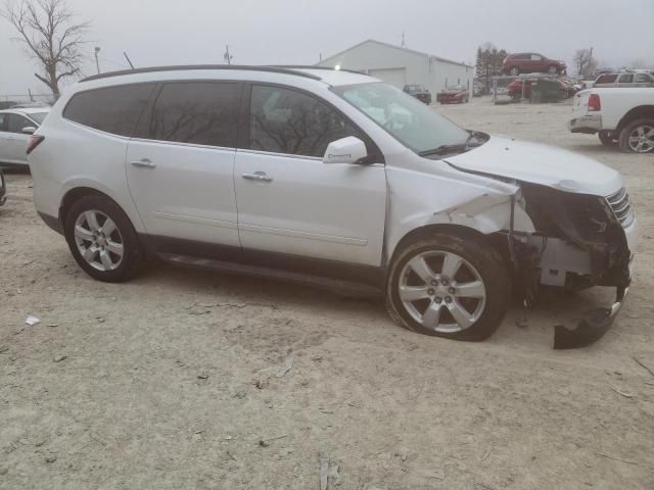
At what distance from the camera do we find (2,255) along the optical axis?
19.7 ft

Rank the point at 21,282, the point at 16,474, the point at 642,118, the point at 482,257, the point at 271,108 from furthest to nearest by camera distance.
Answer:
the point at 642,118
the point at 21,282
the point at 271,108
the point at 482,257
the point at 16,474

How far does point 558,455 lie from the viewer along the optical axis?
99.8 inches

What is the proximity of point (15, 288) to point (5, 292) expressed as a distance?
4.3 inches

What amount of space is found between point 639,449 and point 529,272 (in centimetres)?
121

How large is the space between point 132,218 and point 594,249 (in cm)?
349

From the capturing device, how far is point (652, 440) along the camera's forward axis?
2625 millimetres

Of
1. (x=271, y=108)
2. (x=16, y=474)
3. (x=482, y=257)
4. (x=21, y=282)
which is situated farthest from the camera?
(x=21, y=282)

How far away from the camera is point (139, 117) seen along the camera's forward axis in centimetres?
448

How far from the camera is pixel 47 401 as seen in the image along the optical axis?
3.11m

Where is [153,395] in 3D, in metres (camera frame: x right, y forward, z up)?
(-0.99, 3.12, -0.86)

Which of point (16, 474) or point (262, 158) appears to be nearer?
point (16, 474)

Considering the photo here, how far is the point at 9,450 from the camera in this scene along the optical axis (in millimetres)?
2707

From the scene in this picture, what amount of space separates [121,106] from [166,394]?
8.65 ft

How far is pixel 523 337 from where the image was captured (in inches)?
147

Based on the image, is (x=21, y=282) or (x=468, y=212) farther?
(x=21, y=282)

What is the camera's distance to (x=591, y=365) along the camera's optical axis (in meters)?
3.33

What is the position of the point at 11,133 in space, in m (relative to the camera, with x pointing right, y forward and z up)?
(-6.89, 11.91, 2.45)

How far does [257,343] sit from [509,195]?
1.91 metres

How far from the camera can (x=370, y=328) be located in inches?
154

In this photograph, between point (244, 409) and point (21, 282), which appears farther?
point (21, 282)

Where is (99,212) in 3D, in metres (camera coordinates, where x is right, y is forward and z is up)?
(-1.96, 4.70, 0.28)

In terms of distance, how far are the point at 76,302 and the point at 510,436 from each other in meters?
3.56
